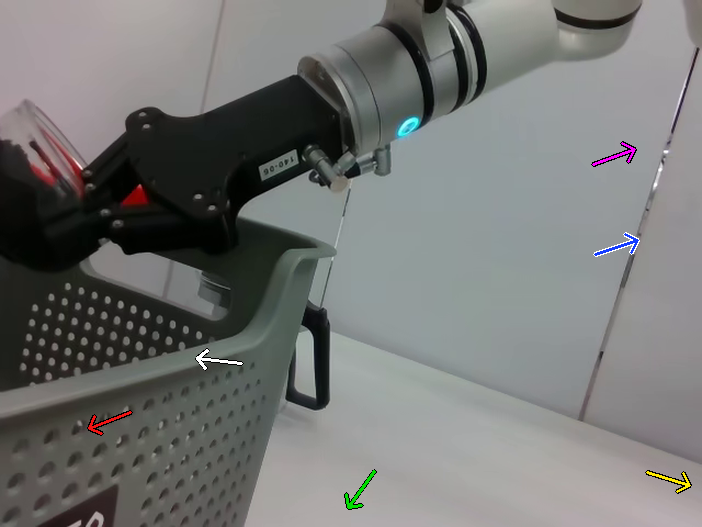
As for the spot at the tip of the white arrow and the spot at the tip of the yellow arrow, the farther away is the spot at the tip of the yellow arrow.
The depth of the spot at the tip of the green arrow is 0.480 meters.
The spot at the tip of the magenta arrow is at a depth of 0.823 meters.
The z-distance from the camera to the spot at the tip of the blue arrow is 0.825 meters.
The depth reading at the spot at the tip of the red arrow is 0.202 meters.
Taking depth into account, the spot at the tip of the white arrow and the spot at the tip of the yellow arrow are 0.663 meters apart.
